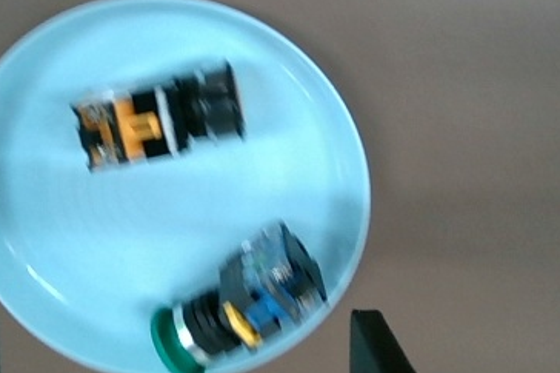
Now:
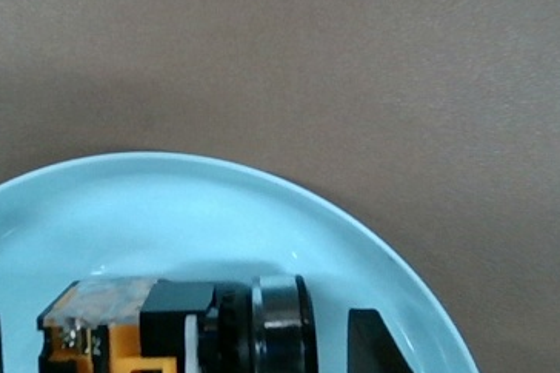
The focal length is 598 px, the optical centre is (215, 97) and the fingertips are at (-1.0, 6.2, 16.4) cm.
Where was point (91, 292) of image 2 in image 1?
[100, 89]
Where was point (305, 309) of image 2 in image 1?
[229, 79]
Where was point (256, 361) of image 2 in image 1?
[204, 112]
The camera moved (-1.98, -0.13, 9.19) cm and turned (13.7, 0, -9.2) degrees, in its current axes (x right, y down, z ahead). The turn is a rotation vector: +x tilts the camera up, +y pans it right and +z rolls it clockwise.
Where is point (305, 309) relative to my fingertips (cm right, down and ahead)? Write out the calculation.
In image 1: (229, 79)
Lens distortion: small
With the camera's turn undone = (229, 79) rotated by (-13.7, 0, 9.2) degrees = (220, 226)
Parallax in x = 220 - 305 = -85 px
Pixels from centre = 220 - 215 = 5 px
Depth = (focal length * move right - pixels from centre * move ahead) / parallax = (598 * (-1.98) - 5 * 9.19) / (-85) = (-1184.04 - 45.95) / (-85) = -1229.99 / (-85) = 14.5 cm
Right of the camera = (x - centre x) * depth / focal length = (305 - 215) * 14.5 / 598 = 2.2 cm
Down from the camera = (y - centre y) * depth / focal length = (309 - 97) * 14.5 / 598 = 5.1 cm
From the fingertips = (right, down, depth) - fingertips = (2.2, 5.1, 14.5) - (-1.0, 6.2, 16.4) = (3.2, -1.1, -1.9) cm
Between the fingers? maybe
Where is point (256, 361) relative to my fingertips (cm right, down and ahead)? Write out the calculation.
In image 1: (204, 112)
Lens distortion: small
With the camera's turn undone = (204, 112) rotated by (-13.7, 0, 9.2) degrees = (189, 256)
Parallax in y = 256 - 361 = -105 px
Pixels from centre = 256 - 97 = 159 px
Depth = (focal length * move down - pixels from centre * move ahead) / parallax = (598 * (-0.13) - 159 * 9.19) / (-105) = (-77.74 - 1461.21) / (-105) = -1538.95 / (-105) = 14.7 cm
Right of the camera = (x - centre x) * depth / focal length = (256 - 215) * 14.7 / 598 = 1.0 cm
Down from the camera = (y - centre y) * depth / focal length = (361 - 97) * 14.7 / 598 = 6.5 cm
From the fingertips = (right, down, depth) - fingertips = (1.0, 6.5, 14.7) - (-1.0, 6.2, 16.4) = (2.0, 0.3, -1.7) cm
Between the fingers? maybe
